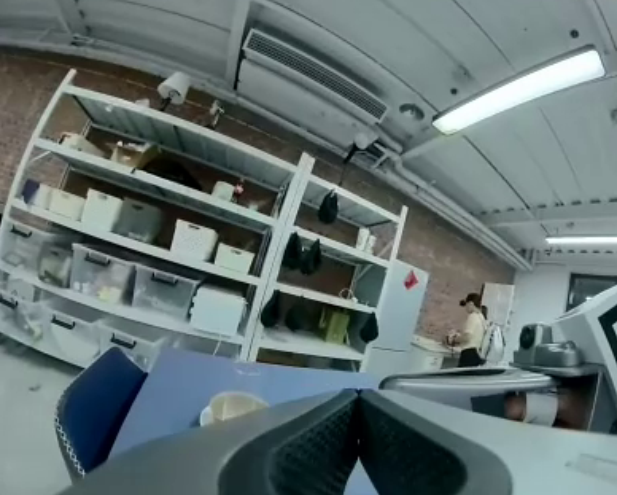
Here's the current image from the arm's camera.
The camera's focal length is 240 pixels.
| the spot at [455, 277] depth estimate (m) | 3.12 |
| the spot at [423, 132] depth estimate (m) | 2.15 |
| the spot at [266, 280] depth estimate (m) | 1.62 |
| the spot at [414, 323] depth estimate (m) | 2.08 |
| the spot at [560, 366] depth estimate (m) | 0.08 |
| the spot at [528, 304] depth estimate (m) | 3.33 |
